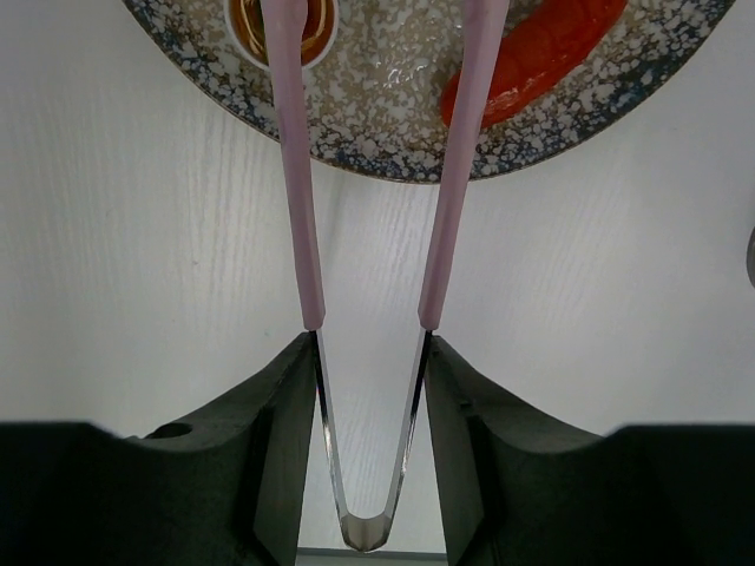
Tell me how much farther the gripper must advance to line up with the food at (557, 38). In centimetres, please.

10.9

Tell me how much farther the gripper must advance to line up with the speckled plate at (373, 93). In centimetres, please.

11.7

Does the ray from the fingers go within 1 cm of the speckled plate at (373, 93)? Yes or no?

no

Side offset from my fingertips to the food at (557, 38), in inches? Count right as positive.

2.8

